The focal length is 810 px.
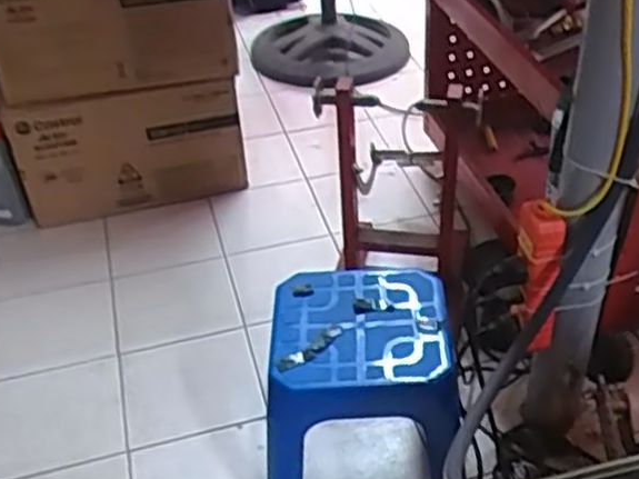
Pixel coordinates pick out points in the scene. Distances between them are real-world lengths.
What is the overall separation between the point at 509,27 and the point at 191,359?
79.2 cm

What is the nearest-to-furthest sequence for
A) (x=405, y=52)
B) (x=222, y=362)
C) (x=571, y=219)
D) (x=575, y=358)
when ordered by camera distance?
1. (x=571, y=219)
2. (x=575, y=358)
3. (x=222, y=362)
4. (x=405, y=52)

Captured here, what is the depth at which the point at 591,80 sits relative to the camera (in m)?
0.821

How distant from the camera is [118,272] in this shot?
157.2 cm

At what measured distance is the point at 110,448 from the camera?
1.200m

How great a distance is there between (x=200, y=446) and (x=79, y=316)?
410 millimetres

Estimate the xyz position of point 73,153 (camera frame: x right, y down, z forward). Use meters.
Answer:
(-0.464, -0.161, 1.625)

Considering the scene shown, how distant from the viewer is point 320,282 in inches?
42.04

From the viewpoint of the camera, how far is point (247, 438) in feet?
3.916

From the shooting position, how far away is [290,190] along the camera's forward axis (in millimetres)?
1751

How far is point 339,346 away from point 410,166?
0.717 metres

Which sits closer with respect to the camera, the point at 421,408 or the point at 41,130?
the point at 421,408

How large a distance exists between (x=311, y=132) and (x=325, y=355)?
1036 mm

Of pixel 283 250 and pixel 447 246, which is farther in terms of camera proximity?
pixel 283 250

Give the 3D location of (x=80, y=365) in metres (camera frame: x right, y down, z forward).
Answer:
(-0.384, 0.205, 1.360)

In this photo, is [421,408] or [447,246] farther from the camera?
[447,246]

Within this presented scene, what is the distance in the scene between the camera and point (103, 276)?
1.552m

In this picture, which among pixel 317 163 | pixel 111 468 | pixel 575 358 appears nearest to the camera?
pixel 575 358

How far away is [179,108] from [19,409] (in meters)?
0.644

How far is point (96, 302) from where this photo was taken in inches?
59.22

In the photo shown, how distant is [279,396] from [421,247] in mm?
536

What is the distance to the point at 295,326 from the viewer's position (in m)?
1.003

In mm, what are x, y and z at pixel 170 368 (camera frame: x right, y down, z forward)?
(-239, 210, 1341)
